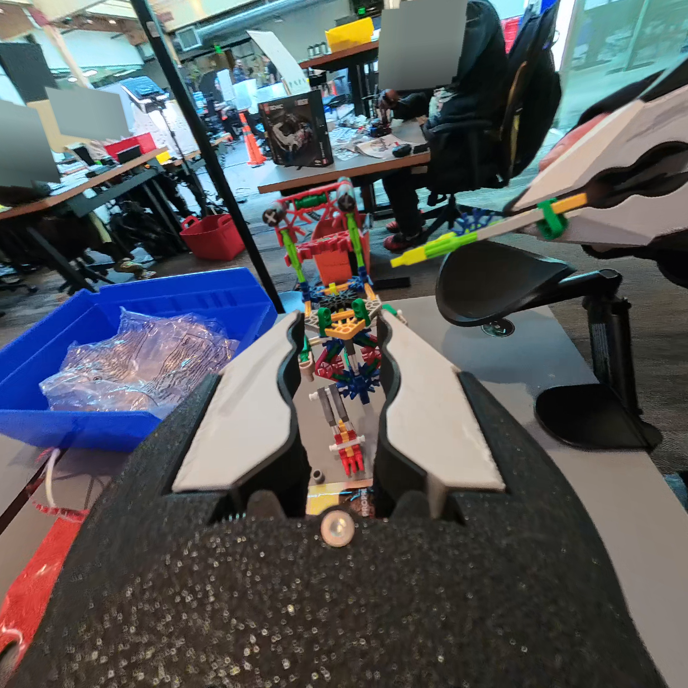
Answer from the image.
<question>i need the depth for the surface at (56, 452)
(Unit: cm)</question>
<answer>26.1</answer>
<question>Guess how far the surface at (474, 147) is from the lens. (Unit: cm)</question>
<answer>135.0</answer>
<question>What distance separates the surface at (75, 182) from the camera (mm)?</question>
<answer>1663</answer>
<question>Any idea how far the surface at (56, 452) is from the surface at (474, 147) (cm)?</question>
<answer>172.5</answer>
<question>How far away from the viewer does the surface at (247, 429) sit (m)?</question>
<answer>0.074</answer>
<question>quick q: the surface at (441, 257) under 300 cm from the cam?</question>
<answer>Yes.</answer>
